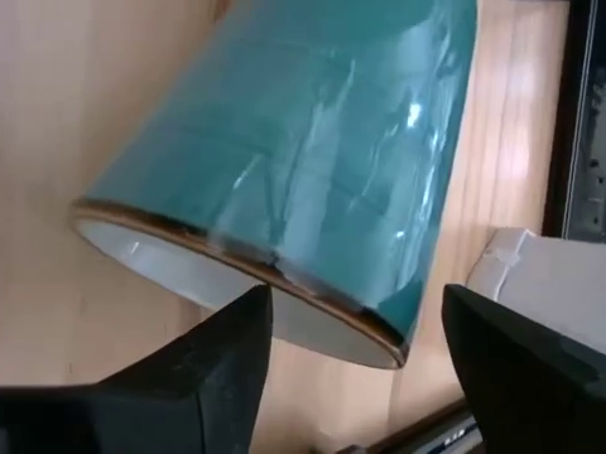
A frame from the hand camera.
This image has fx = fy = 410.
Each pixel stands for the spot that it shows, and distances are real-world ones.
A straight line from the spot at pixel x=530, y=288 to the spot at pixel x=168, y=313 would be 259 mm long.
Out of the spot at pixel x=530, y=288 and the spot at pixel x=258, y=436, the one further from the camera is the spot at pixel x=530, y=288.
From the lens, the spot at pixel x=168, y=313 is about 149 mm away.
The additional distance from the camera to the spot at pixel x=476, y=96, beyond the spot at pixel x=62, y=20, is 171 mm.
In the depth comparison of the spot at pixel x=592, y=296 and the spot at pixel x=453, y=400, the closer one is the spot at pixel x=592, y=296.
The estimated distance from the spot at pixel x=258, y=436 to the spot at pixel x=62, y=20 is 172 mm.
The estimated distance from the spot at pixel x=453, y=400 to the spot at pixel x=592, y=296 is 126 mm.
